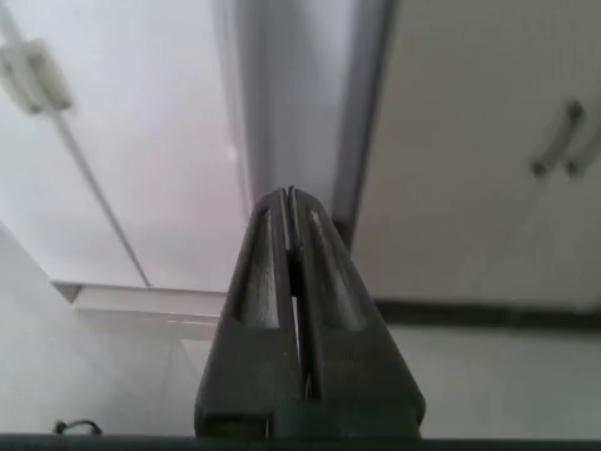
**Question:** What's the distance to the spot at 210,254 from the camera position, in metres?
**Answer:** 0.975 metres

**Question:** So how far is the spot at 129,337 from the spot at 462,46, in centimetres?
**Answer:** 99.3 centimetres

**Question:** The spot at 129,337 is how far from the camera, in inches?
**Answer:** 41.7 inches

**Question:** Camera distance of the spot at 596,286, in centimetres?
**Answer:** 109.7 centimetres

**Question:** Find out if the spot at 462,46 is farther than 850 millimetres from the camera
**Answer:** No

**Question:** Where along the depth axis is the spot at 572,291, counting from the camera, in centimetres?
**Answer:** 112.7 centimetres

